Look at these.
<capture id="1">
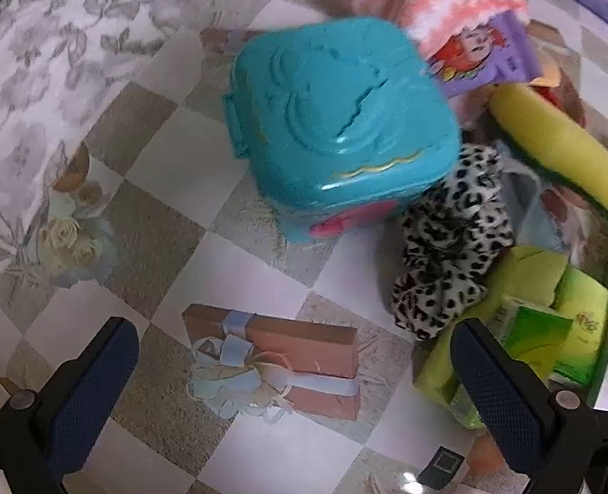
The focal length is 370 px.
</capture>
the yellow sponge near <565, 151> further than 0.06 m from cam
Yes.
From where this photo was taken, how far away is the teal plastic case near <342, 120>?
0.124 m.
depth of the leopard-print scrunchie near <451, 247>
0.164 m.
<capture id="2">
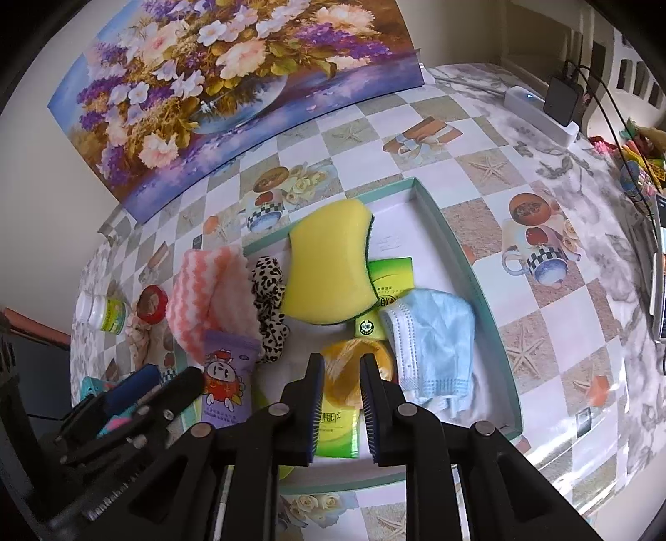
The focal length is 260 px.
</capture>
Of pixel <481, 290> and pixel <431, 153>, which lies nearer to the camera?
Pixel <481, 290>.
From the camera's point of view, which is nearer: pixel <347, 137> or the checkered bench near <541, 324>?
The checkered bench near <541, 324>.
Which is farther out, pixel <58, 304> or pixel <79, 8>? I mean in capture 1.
Pixel <79, 8>.
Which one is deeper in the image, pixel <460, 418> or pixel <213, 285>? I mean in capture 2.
Pixel <213, 285>.
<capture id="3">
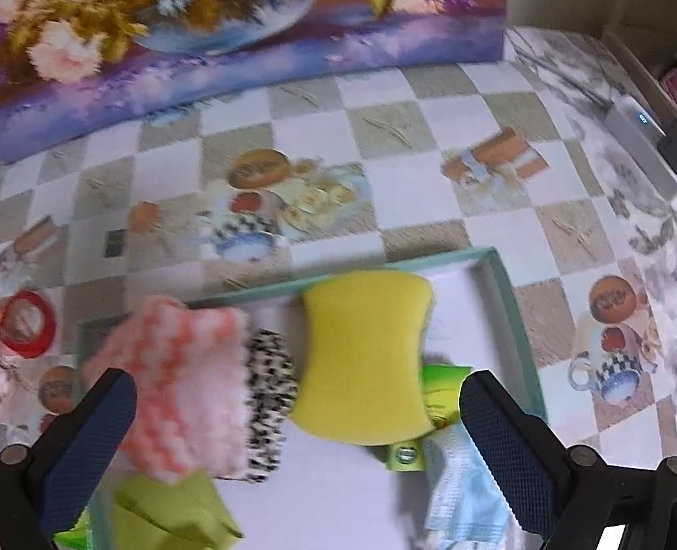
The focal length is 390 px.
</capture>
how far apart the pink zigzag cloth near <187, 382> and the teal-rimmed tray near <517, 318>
0.203 m.
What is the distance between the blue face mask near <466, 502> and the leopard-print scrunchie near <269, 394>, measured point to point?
0.130 m.
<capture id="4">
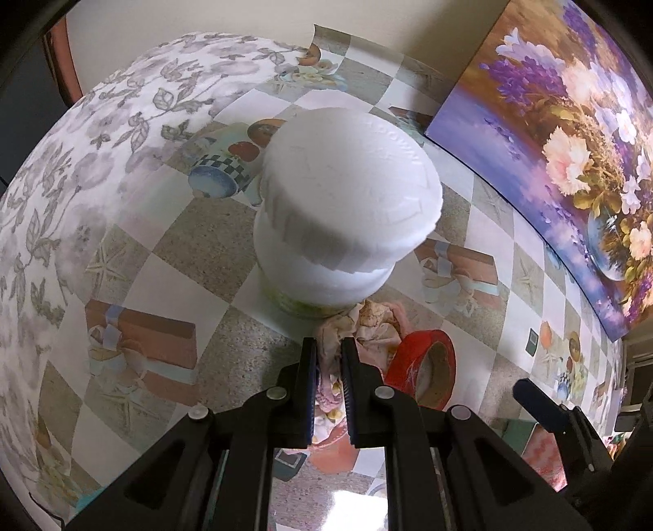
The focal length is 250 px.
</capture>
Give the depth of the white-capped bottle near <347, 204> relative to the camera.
0.061 m.
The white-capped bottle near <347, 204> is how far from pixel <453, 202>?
0.190 m.
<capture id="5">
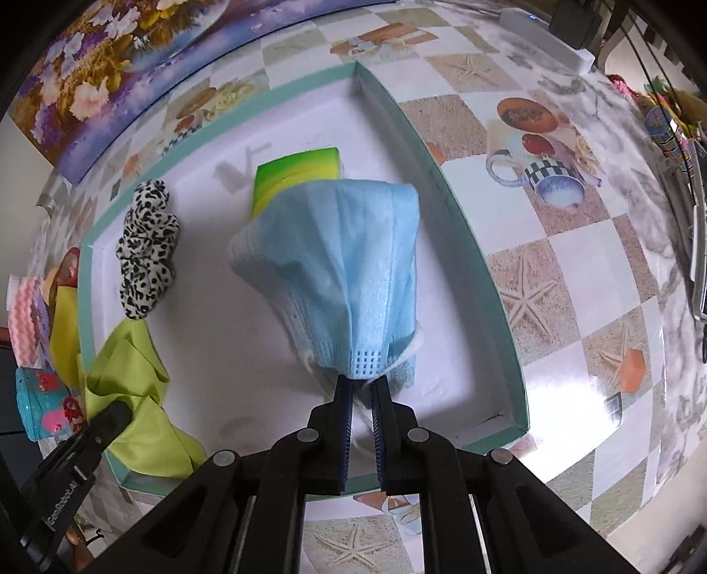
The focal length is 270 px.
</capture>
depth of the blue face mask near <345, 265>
0.097 m.
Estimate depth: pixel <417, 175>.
0.129 m.
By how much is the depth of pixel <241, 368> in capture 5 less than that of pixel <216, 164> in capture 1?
0.072 m.
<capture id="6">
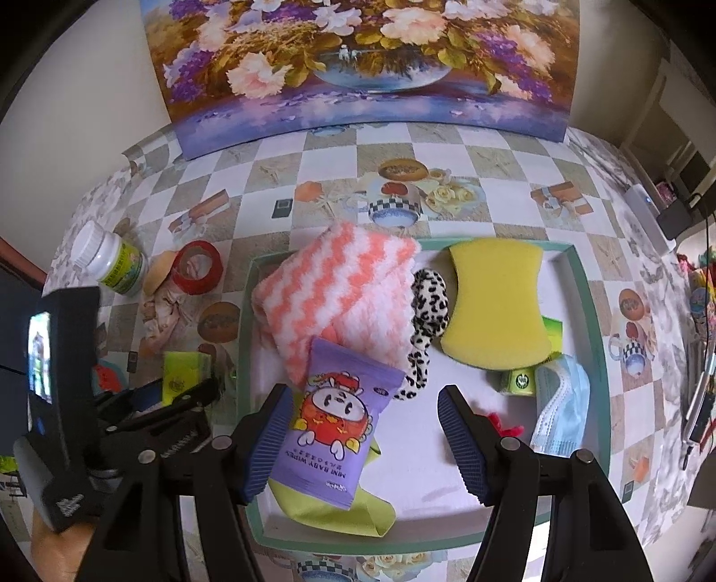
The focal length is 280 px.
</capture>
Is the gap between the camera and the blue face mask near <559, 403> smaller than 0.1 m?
No.
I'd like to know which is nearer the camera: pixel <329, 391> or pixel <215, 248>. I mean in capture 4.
Pixel <329, 391>.
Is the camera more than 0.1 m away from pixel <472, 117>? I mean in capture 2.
Yes.
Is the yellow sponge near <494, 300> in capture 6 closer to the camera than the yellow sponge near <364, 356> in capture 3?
Yes.
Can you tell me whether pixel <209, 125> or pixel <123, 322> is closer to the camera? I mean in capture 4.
Pixel <123, 322>.
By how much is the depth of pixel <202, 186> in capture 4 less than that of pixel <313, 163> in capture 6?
0.126 m.
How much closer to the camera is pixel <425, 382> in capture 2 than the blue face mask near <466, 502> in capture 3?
0.028 m.
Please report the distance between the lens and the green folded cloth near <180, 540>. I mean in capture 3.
0.199 m.
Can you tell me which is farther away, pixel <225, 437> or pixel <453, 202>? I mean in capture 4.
Pixel <453, 202>.
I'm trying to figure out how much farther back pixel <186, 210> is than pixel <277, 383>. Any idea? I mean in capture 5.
0.024 m.
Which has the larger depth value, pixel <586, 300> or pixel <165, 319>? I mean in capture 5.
Pixel <165, 319>.
